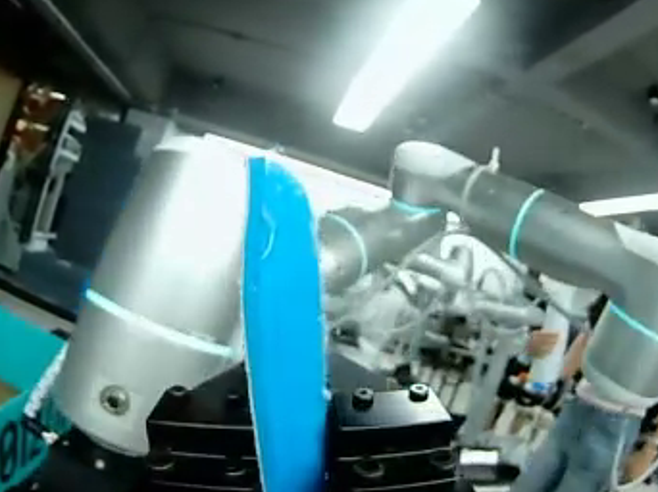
From the look of it, the spot at pixel <331, 41> is 2.95 metres from the camera.
The Euclidean distance from the spot at pixel <635, 129> to the spot at pixel <224, 131> measures 4.22 metres.
Between the spot at pixel <472, 75> and the spot at pixel <212, 100>, the one closer to the camera is the spot at pixel <472, 75>.
From the lens, the spot at pixel <635, 129> is about 2.64 metres away.
